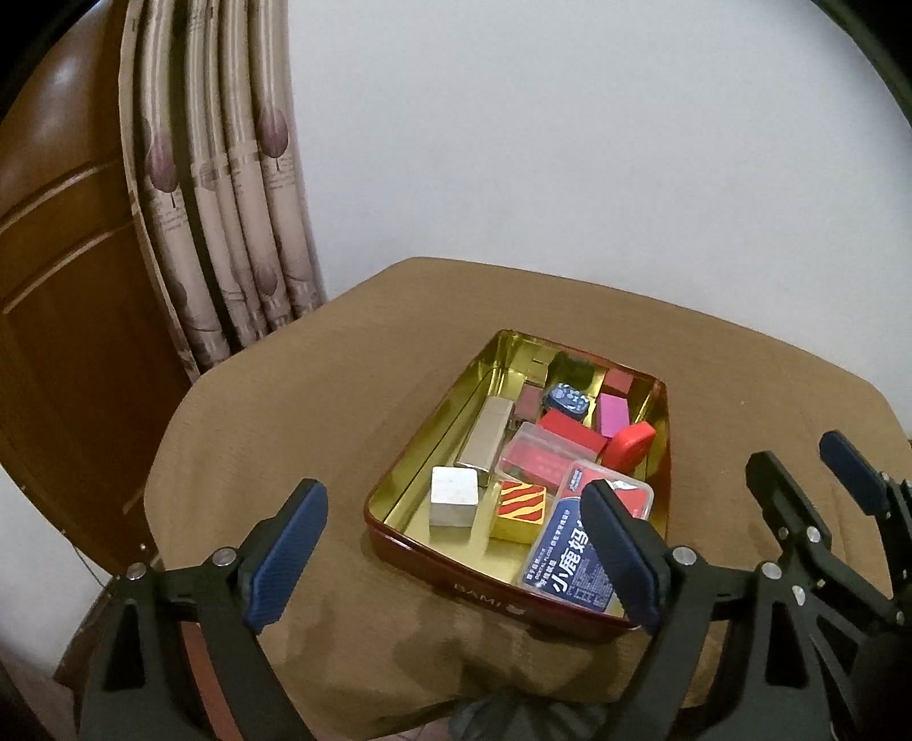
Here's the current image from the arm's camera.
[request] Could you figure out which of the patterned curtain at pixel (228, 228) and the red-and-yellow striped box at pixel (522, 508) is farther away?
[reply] patterned curtain
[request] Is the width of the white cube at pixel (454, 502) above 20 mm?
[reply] yes
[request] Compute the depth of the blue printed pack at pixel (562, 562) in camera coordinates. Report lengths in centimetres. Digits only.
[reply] 15.9
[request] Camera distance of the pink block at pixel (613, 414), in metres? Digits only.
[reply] 0.299
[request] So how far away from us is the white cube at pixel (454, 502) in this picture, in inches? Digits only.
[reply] 8.5
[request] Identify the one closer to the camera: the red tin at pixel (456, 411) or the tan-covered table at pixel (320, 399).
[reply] red tin
